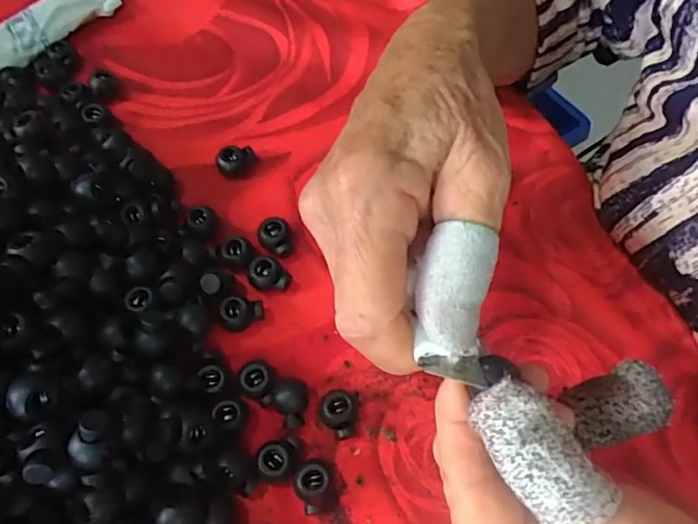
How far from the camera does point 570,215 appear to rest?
0.858 feet

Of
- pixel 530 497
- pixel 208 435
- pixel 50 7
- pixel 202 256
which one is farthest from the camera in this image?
pixel 50 7

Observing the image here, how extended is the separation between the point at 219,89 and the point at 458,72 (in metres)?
0.17

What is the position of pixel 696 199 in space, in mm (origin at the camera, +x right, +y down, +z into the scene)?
(129, -23, 199)

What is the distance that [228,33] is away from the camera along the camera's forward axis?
31.5 centimetres

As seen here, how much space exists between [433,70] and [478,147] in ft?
0.11

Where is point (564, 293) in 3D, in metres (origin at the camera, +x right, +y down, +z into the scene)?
(0.098, 0.014, 0.243)

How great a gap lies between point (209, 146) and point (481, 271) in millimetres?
177

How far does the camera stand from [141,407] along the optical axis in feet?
0.63

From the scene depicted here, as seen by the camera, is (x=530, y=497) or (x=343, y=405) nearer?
(x=530, y=497)

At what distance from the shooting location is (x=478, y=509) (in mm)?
156

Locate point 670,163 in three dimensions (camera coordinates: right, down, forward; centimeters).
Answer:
(13.0, -4.0, 21.7)

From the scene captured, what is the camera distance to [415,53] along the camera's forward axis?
0.18 meters

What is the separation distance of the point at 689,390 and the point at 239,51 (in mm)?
286

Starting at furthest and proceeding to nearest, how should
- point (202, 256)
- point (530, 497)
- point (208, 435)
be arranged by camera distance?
point (202, 256), point (208, 435), point (530, 497)

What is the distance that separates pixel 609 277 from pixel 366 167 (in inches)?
6.15

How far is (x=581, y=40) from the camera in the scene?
285 millimetres

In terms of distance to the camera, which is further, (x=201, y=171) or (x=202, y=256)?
(x=201, y=171)

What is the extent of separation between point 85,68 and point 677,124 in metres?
0.30

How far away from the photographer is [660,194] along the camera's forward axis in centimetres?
21.0

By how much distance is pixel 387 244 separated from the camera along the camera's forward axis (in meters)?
0.15

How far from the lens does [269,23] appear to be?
0.32m

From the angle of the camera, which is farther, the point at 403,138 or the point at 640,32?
the point at 640,32
